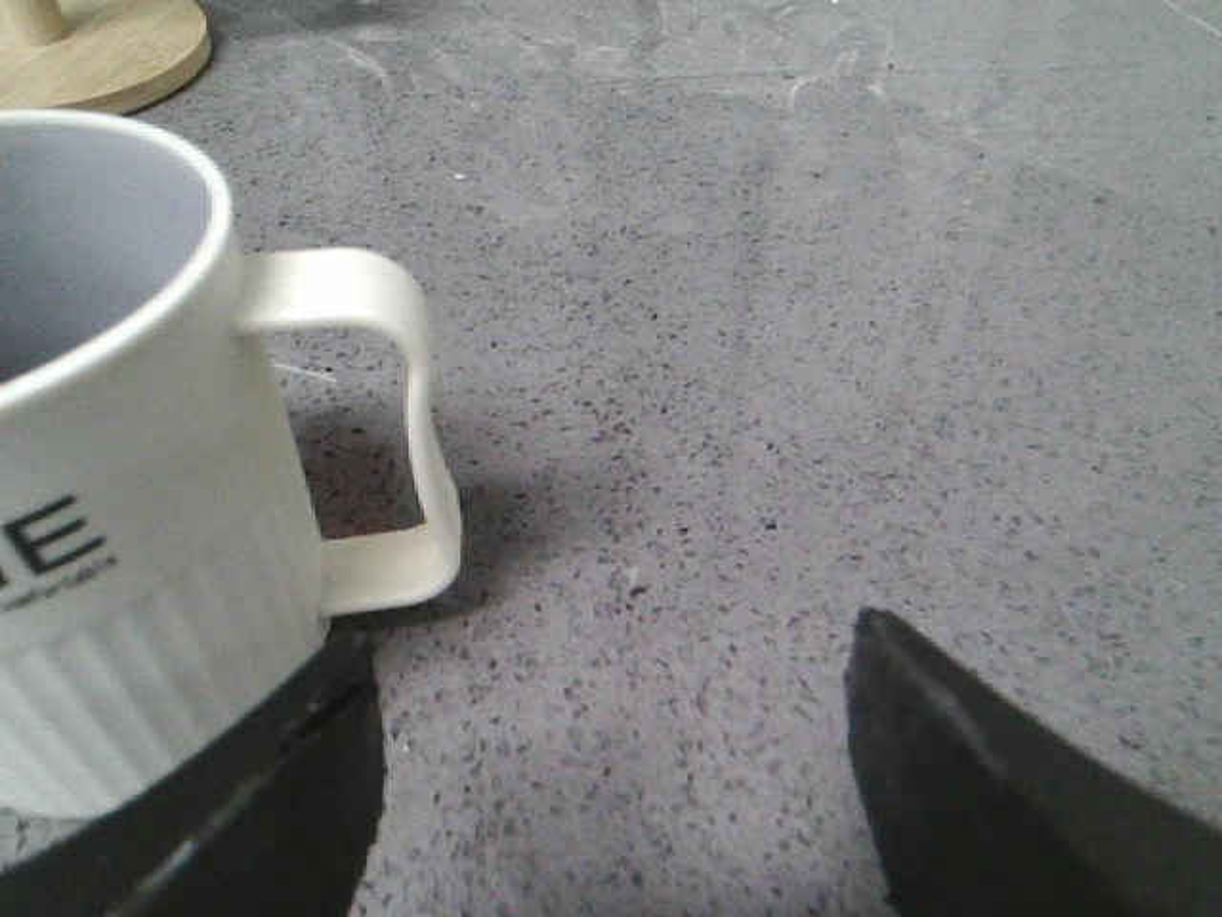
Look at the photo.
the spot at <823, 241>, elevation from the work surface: 0 mm
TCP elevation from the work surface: 63 mm
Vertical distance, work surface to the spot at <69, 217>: 77 mm
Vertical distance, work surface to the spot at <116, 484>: 76 mm
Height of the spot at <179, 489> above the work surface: 69 mm
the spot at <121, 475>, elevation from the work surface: 77 mm
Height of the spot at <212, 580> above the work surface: 47 mm
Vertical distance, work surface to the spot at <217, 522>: 57 mm
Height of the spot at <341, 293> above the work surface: 83 mm
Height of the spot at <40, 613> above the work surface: 60 mm
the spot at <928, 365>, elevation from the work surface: 0 mm
